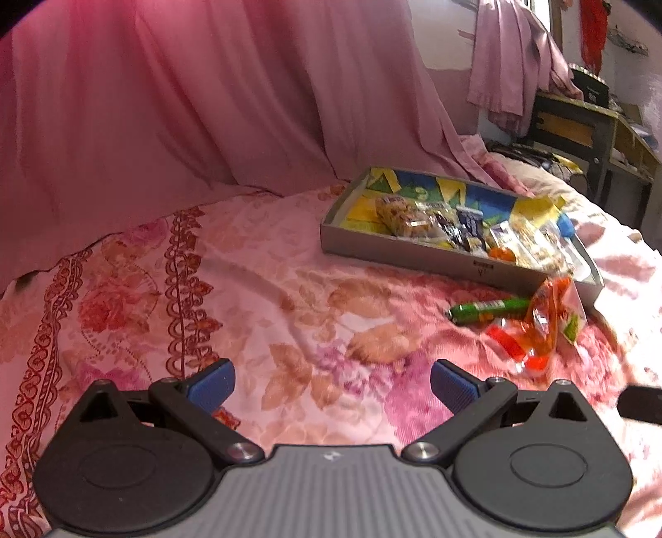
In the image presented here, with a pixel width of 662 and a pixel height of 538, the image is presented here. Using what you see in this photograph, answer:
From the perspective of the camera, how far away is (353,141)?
614mm

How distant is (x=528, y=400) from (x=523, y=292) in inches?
10.54

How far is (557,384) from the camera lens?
0.078 metres

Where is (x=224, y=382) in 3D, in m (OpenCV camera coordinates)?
(-0.048, 0.042, 0.125)

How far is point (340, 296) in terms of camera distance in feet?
0.953

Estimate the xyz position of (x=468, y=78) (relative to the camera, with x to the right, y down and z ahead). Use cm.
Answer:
(39.5, -61.4, 68.2)

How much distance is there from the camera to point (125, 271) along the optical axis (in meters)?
0.305

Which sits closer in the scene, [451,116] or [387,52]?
[387,52]

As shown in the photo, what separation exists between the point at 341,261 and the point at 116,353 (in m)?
0.251

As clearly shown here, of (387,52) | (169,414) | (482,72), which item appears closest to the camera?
(169,414)

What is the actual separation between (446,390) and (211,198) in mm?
484

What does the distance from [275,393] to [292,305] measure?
0.089 meters

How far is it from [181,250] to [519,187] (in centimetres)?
58.7

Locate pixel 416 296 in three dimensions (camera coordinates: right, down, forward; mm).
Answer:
(80, 8, 287)

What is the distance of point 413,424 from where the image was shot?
18.7 centimetres

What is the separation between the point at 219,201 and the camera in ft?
1.544

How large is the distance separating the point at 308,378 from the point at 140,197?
0.445 m

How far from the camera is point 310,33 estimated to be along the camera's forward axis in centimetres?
42.9

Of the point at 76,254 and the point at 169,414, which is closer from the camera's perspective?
the point at 169,414

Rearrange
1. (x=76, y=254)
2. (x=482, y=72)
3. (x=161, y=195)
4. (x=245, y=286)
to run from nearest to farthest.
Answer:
(x=245, y=286), (x=76, y=254), (x=161, y=195), (x=482, y=72)

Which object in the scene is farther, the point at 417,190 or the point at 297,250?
the point at 417,190

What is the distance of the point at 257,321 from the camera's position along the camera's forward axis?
0.856 ft

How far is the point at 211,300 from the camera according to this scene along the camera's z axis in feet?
0.913
